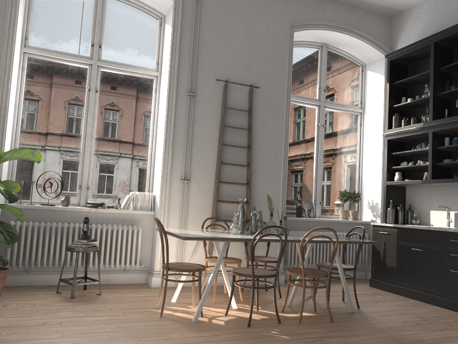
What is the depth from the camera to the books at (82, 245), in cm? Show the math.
Opposite edges: (69, 245), (98, 245)
True size across the view: about 32.1 cm
Apparent size = 98 - 69 = 29 px
Focal length: about 400 px
Depth = focal length * true size / apparent size = 400 * 32.1 / 29 = 442.8 cm
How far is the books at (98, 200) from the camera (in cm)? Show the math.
Opposite edges: (87, 200), (108, 201)
True size across the view: about 26.3 cm
Apparent size = sqrt((108 - 87)^2 + (201 - 200)^2) = 21 px
Depth = focal length * true size / apparent size = 400 * 26.3 / 21 = 501.0 cm
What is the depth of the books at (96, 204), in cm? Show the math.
Opposite edges: (86, 204), (106, 204)
True size across the view: about 25.4 cm
Apparent size = 106 - 86 = 20 px
Depth = focal length * true size / apparent size = 400 * 25.4 / 20 = 508.0 cm
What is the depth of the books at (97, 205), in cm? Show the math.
Opposite edges: (86, 205), (106, 205)
True size across the view: about 26.1 cm
Apparent size = 106 - 86 = 20 px
Depth = focal length * true size / apparent size = 400 * 26.1 / 20 = 522.0 cm
